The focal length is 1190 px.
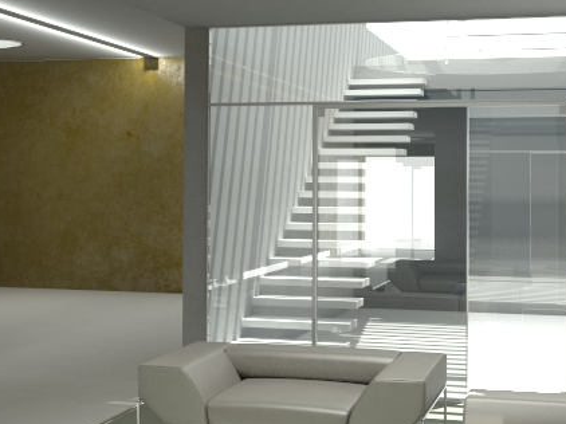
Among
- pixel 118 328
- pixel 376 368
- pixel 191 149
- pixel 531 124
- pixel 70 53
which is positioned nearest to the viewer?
pixel 376 368

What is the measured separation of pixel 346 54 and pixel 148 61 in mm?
8301

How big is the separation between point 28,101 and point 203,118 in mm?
8695

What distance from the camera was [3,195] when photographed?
17.1 metres

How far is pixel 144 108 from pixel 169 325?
15.5ft

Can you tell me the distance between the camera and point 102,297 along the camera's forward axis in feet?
52.0

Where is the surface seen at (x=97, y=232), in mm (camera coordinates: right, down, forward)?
(-2639, 296, 16791)

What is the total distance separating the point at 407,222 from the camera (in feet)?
28.1

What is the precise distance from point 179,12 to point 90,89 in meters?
8.85

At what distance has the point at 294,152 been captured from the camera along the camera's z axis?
8.78 metres

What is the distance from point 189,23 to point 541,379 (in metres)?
3.54

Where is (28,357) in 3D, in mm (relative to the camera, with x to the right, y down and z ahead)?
(-2204, 1261, 10260)

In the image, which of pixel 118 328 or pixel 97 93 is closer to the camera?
pixel 118 328

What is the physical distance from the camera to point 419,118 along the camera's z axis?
28.0 ft

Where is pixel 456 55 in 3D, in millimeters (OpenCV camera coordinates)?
(1226, -1110, 8488)

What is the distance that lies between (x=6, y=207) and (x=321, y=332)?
31.1 feet

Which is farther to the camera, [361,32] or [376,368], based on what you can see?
[361,32]

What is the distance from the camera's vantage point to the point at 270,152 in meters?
8.82

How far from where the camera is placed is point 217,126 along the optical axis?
29.2 ft

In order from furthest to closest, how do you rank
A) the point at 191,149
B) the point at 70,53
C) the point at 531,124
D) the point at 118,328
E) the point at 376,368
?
1. the point at 70,53
2. the point at 118,328
3. the point at 191,149
4. the point at 531,124
5. the point at 376,368

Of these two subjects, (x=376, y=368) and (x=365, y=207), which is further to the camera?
(x=365, y=207)

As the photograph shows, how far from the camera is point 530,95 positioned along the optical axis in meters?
8.37

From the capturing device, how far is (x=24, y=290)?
54.7 feet
